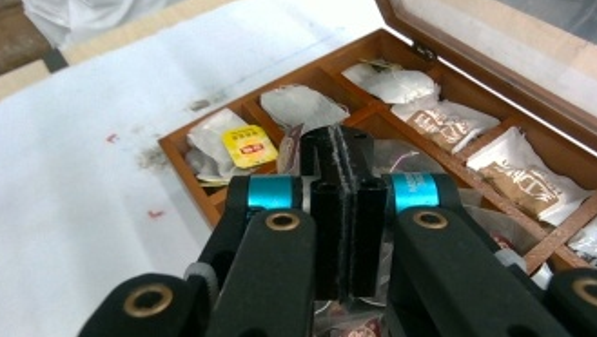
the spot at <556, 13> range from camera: 6.4 in.
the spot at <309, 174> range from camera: 4.6 in.
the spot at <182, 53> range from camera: 16.0 in.
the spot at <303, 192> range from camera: 3.7 in.
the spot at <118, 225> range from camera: 11.0 in.
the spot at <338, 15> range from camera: 16.9 in.
